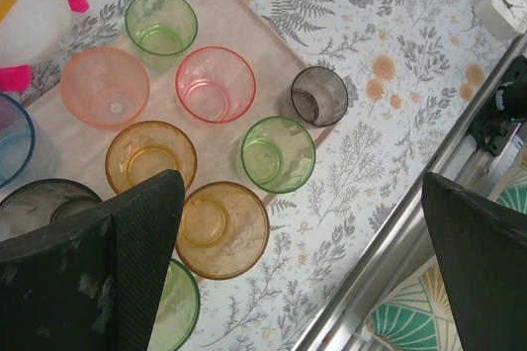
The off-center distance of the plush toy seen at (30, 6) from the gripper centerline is 26.2 centimeters to the left.
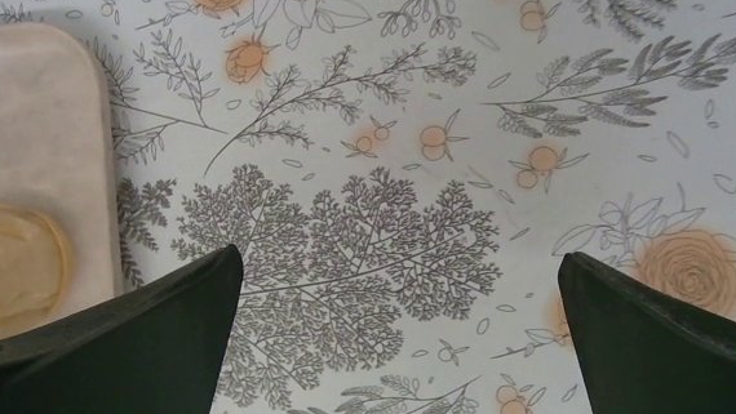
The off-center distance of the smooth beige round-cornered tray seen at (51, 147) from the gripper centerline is 16.6 centimeters to the left.
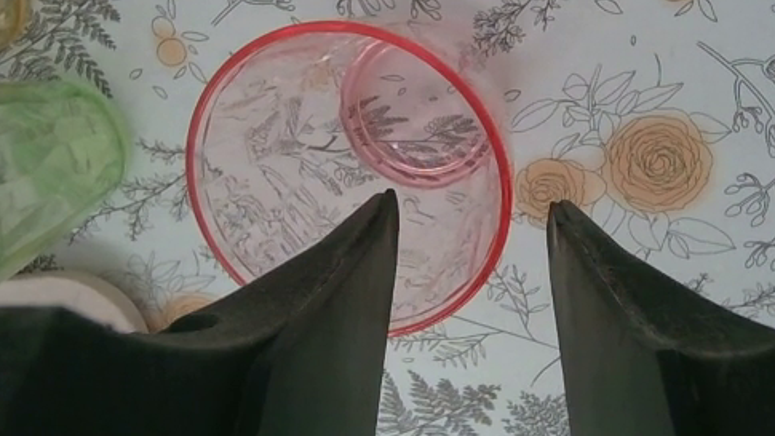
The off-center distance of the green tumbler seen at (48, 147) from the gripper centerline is 14.8 centimeters to the left.
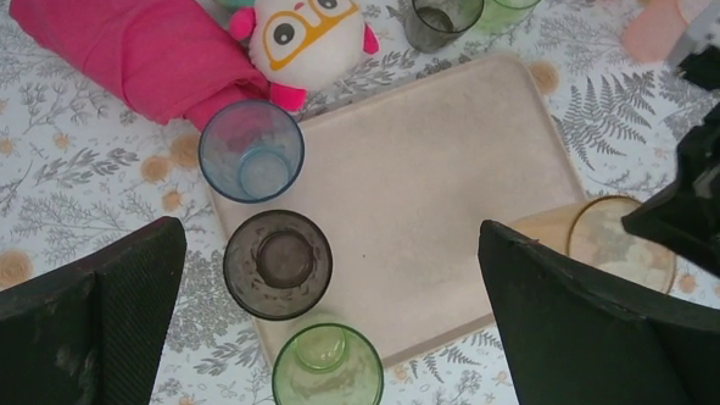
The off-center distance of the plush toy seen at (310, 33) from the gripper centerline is 2.0 centimeters to the left.
